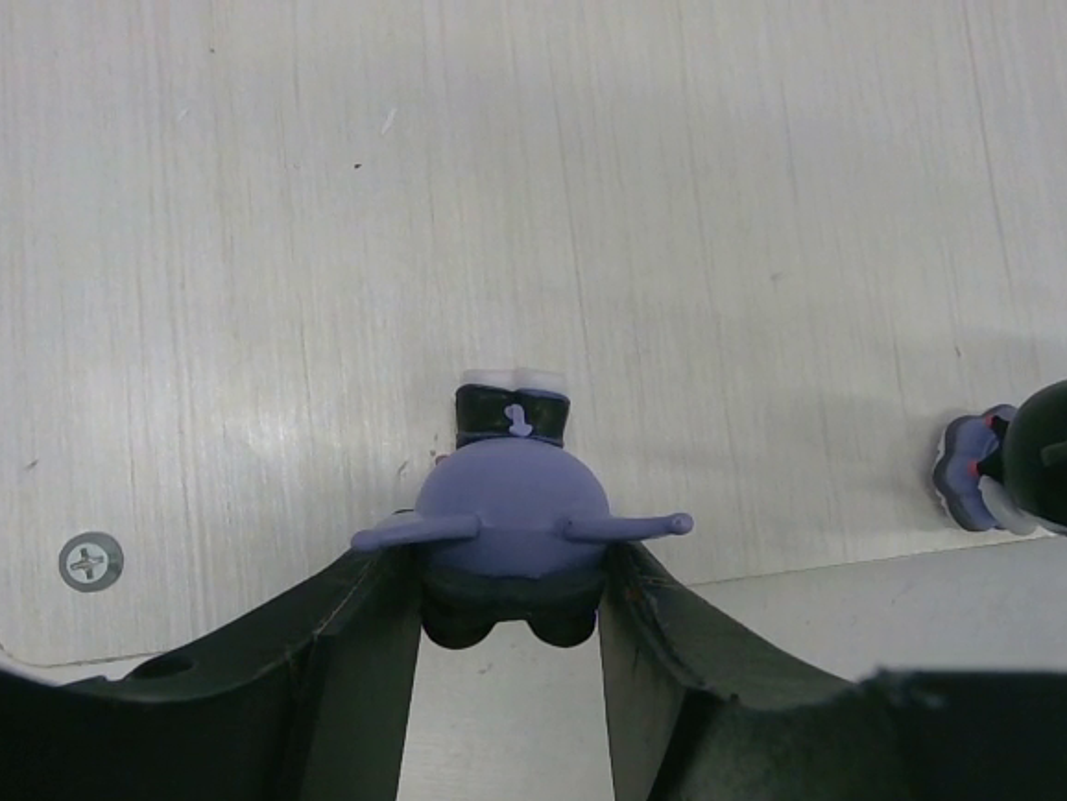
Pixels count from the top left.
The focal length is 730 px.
Query: What's the corner screw's width? (in cm)
Result: I'd estimate 1.2 cm.
Query: Distance of the shelf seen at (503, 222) from the lens? (in cm)
Result: Somewhere near 16.6 cm.
Query: How far is the shelf from the corner screw seen at (91, 560)? (in cm)
Result: Estimated: 11.3 cm.
